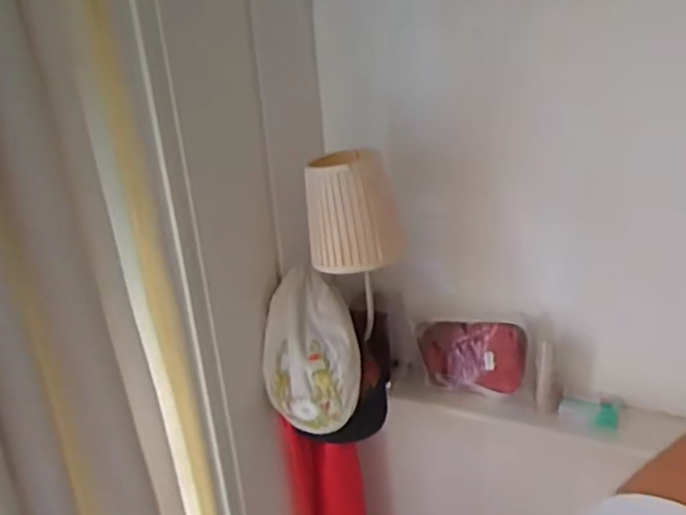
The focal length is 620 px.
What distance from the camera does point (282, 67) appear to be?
1.016 meters

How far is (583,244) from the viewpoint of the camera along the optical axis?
1.031 meters

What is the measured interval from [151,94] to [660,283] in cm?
80.5

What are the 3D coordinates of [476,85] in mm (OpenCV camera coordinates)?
(219, -282, 1015)

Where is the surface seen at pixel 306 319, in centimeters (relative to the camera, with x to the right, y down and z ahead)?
(-5.8, 9.7, 97.4)

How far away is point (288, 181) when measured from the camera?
1.047 metres

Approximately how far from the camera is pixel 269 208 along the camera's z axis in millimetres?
1018

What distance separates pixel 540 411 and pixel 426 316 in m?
0.261

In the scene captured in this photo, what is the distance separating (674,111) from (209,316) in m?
0.749

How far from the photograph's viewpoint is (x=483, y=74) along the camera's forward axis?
3.304 ft

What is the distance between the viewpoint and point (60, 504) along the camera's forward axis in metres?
0.484

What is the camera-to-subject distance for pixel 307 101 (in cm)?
109.2

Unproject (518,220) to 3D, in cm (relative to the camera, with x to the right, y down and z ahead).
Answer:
(30.6, -6.4, 107.9)

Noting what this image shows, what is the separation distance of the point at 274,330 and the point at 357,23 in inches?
23.89

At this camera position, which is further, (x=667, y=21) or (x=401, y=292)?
(x=401, y=292)

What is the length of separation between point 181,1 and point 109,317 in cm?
47.7

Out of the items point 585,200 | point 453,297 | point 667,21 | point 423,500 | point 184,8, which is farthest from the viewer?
point 423,500

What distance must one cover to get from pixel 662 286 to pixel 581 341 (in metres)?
0.161

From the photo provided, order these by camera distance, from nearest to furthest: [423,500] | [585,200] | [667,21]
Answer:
[667,21] → [585,200] → [423,500]

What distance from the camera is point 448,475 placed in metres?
1.230

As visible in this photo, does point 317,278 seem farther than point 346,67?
No

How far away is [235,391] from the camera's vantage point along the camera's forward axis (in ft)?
3.340

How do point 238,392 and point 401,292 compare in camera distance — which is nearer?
point 238,392
